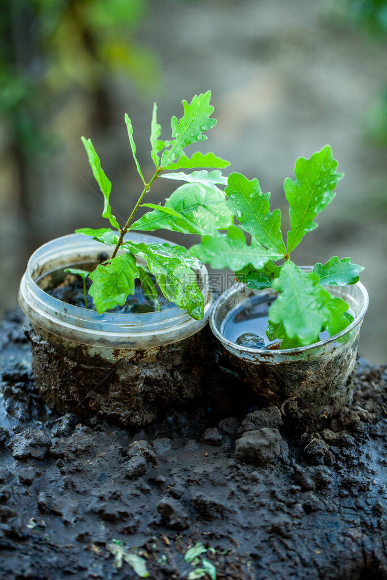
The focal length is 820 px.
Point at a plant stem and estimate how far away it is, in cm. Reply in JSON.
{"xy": [134, 211], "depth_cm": 47.0}
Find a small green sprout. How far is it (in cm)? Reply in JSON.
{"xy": [170, 216], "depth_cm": 47.3}
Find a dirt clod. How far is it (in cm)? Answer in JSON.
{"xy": [258, 446], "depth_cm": 46.3}
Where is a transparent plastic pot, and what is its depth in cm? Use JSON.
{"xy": [109, 343], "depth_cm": 48.5}
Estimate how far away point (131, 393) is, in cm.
49.7
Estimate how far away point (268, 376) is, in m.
0.486
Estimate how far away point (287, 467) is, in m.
0.472
